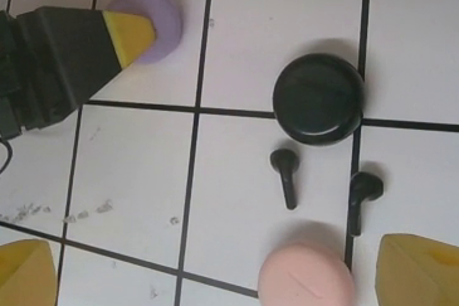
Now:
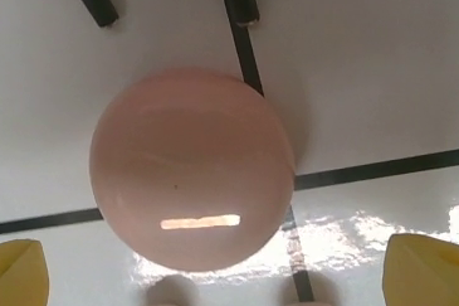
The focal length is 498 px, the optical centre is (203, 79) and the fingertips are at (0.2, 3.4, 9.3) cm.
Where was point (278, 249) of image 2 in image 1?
out of view
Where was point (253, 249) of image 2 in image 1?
out of view
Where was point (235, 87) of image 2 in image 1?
[338, 263]
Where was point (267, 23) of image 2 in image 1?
[363, 236]
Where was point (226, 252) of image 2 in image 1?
out of view
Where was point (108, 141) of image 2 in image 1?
[272, 262]
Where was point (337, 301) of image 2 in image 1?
out of view
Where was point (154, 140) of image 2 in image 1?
[294, 271]
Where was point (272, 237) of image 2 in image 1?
out of view
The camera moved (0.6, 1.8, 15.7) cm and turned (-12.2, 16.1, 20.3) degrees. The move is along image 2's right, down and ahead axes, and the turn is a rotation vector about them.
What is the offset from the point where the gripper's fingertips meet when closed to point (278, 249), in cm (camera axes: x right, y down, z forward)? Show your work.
Match in image 1: out of view, so can't triangulate
Depth by eye ≈ 13.0 cm
Right of the camera = (x - centre x) × depth / focal length = (278 - 203) × 13.0 / 498 = 2.0 cm
Down from the camera = (y - centre y) × depth / focal length = (249 - 79) × 13.0 / 498 = 4.4 cm
Offset = (right, down, depth) - fingertips = (2.0, 4.4, 13.0) - (0.2, 3.4, 9.3) = (1.8, 1.0, 3.7) cm
Between the fingers? no
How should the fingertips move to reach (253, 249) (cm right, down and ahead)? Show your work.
Match in image 1: out of view, so can't triangulate
Depth by eye ≈ 11.9 cm
Right of the camera = (x - centre x) × depth / focal length = (253 - 203) × 11.9 / 498 = 1.2 cm
Down from the camera = (y - centre y) × depth / focal length = (249 - 79) × 11.9 / 498 = 4.1 cm
Offset = (right, down, depth) - fingertips = (1.2, 4.1, 11.9) - (0.2, 3.4, 9.3) = (1.0, 0.7, 2.6) cm
Between the fingers? no
